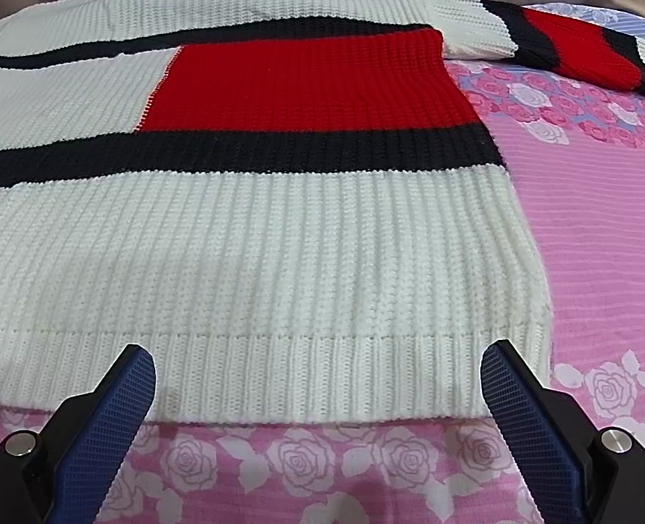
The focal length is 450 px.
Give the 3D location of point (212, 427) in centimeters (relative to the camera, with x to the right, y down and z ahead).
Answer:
(-3.7, 5.6, 14.2)

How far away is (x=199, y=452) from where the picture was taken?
0.136 meters

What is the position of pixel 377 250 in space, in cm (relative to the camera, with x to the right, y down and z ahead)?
(2.3, -0.5, 18.9)

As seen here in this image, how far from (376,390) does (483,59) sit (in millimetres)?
334

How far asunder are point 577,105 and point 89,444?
39.1cm

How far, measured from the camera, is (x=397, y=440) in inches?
5.56

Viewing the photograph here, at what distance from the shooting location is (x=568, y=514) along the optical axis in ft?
0.209

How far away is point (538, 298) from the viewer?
163 mm

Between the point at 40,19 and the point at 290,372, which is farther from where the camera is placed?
the point at 40,19

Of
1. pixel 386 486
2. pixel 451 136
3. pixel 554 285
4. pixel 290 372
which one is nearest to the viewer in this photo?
pixel 386 486

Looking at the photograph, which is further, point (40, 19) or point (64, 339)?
point (40, 19)

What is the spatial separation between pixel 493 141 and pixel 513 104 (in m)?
0.088

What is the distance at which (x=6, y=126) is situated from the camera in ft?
0.865

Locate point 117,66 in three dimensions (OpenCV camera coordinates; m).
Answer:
(-0.174, -0.163, 0.327)

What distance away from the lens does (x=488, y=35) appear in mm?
371

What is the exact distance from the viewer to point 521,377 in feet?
0.313

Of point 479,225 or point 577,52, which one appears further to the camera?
point 577,52

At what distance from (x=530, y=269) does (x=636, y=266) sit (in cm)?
8.1

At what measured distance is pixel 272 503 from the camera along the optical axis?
0.126 metres

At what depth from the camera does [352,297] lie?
0.174 meters

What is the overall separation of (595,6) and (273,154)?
55.3 centimetres

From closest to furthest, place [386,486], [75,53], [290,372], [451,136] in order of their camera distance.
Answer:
[386,486]
[290,372]
[451,136]
[75,53]

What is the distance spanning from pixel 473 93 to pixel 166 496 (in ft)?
1.053
